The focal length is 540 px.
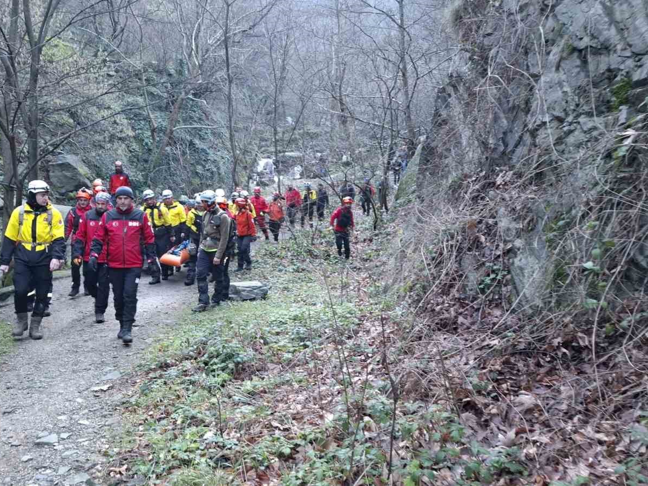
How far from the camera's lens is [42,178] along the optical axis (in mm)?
18535

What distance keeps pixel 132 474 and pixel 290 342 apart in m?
2.96

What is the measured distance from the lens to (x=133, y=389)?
611cm

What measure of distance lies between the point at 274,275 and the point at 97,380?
7.49m

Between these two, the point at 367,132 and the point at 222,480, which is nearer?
the point at 222,480

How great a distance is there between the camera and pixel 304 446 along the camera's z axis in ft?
14.6

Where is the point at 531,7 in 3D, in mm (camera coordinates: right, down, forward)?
(3077, -3503, 7976)

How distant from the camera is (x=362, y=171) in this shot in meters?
19.3

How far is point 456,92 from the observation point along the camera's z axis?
10.6 meters

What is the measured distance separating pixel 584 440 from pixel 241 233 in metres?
10.4

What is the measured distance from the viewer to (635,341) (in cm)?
442

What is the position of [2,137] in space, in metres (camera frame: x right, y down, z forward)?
(-7.43, -2.44, 12.35)

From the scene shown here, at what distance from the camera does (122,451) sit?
4.74 m

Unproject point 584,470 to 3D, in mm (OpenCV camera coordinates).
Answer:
(1741, 1517, 3589)

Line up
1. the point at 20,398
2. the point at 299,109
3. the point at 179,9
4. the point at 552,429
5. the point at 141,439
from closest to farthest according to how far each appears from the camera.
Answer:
1. the point at 552,429
2. the point at 141,439
3. the point at 20,398
4. the point at 179,9
5. the point at 299,109

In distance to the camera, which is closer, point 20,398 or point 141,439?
point 141,439

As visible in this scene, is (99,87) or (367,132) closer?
(99,87)

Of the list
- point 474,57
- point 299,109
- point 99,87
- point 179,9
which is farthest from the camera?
point 299,109

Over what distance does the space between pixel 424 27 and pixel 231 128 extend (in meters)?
7.20

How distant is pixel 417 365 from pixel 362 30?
43.6 feet

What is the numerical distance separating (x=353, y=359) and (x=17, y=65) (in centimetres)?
866

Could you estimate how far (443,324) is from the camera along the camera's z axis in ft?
21.5

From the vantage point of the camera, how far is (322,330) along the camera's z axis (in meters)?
7.32
